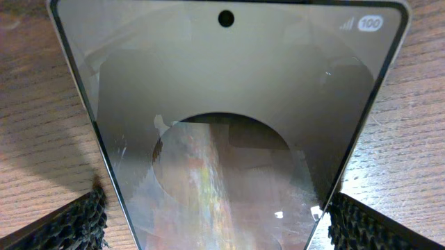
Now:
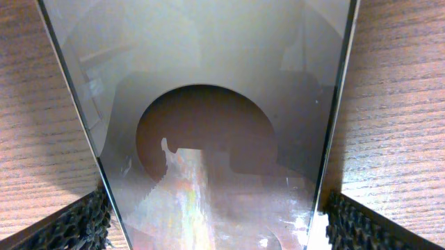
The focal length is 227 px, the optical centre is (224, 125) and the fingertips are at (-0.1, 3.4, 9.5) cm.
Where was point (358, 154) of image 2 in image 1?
[377, 162]
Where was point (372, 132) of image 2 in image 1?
[392, 142]
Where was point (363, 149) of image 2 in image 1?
[383, 157]
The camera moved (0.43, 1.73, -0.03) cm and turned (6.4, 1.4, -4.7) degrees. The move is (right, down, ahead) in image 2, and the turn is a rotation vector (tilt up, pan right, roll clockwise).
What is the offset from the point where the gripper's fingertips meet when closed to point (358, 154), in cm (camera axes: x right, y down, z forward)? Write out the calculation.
In image 1: (377, 162)
Lens distortion: small
Corrected for the turn = (377, 162) rotated by (-6.4, -1.4, 4.7) degrees = (369, 200)
Shift in y = 200 - 154 = 46 px
Pixels from centre = 200 - 125 = 75 px
Depth = (focal length · move down - pixels from centre · move ahead) / shift = (227 · 1.73 - 75 · (-0.03)) / 46 = (392.71 - (-2.25)) / 46 = 394.96 / 46 = 8.6 cm
Right of the camera = (x - centre x) · depth / focal length = (358 - 224) · 8.6 / 227 = 5.1 cm
Down from the camera = (y - centre y) · depth / focal length = (154 - 125) · 8.6 / 227 = 1.1 cm
From the fingertips = (right, down, depth) - fingertips = (5.1, 1.1, 8.6) - (-0.1, 3.4, 9.5) = (5.2, -2.3, -0.9) cm
Would the fingertips close on that exact spot? no
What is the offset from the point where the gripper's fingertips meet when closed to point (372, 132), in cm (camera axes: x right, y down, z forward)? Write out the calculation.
In image 1: (392, 142)
Lens distortion: small
Corrected for the turn = (392, 142) rotated by (-6.4, -1.4, 4.7) degrees = (384, 181)
Shift in y = 181 - 132 = 49 px
Pixels from centre = 181 - 125 = 56 px
Depth = (focal length · move down - pixels from centre · move ahead) / shift = (227 · 1.73 - 56 · (-0.03)) / 49 = (392.71 - (-1.68)) / 49 = 394.39 / 49 = 8.0 cm
Right of the camera = (x - centre x) · depth / focal length = (372 - 224) · 8.0 / 227 = 5.2 cm
Down from the camera = (y - centre y) · depth / focal length = (132 - 125) · 8.0 / 227 = 0.2 cm
From the fingertips = (right, down, depth) - fingertips = (5.2, 0.2, 8.0) - (-0.1, 3.4, 9.5) = (5.3, -3.2, -1.5) cm
Would the fingertips close on that exact spot? no
